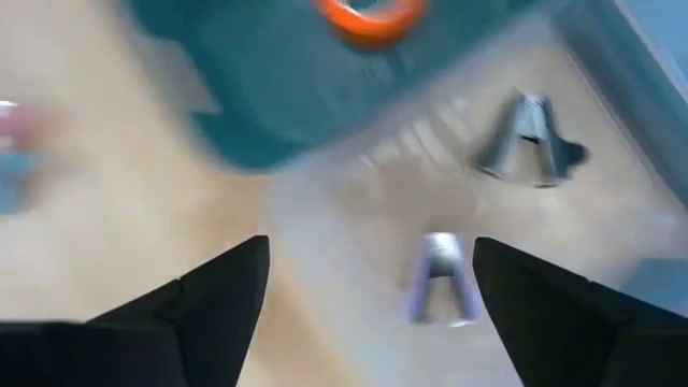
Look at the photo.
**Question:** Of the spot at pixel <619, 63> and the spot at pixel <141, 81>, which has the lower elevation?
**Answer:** spot at pixel <141, 81>

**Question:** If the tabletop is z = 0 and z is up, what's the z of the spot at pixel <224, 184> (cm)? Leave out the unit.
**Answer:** 0.0

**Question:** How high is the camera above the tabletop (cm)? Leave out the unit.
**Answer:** 23.5

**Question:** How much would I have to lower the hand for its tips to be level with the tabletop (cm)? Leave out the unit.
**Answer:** 12.6

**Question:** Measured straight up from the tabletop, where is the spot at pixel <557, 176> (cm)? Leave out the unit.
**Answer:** 1.5

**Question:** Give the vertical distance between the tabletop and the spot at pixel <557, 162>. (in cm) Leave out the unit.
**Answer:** 1.6

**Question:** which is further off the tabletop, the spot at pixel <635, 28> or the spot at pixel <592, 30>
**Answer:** spot at pixel <635, 28>

